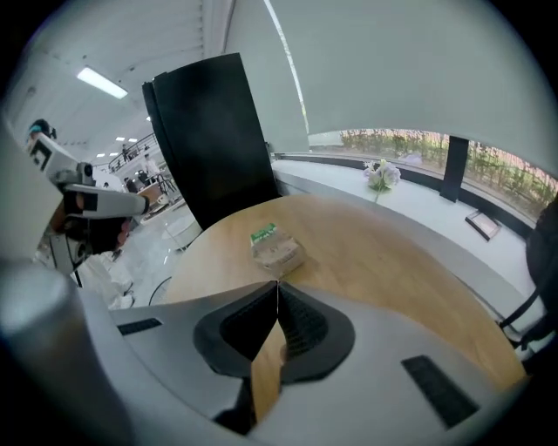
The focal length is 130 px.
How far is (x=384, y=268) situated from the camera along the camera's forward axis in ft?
0.527

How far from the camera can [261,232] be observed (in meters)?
0.251

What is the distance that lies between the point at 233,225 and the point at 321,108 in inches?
31.36

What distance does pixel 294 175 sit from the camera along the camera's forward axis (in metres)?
0.877

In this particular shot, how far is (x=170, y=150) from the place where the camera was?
37.0 cm

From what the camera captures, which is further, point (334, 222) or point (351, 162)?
point (351, 162)

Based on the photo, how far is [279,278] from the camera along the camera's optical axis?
7.87 inches

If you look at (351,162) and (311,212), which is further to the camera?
(351,162)

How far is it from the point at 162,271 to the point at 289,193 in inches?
52.81

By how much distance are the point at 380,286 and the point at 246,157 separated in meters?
0.550

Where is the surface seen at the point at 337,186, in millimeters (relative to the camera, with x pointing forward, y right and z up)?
(569, 274, 150)

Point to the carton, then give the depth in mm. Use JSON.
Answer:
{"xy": [275, 246], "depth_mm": 227}

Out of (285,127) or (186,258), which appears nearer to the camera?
(186,258)

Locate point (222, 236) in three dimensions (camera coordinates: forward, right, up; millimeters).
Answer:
(338, -149, -46)

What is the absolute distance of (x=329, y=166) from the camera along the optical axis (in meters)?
0.864

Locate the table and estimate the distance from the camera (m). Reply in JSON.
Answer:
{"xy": [392, 262], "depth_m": 0.163}

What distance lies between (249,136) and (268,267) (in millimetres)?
479

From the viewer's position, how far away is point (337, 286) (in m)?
0.165

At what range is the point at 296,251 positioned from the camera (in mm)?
206
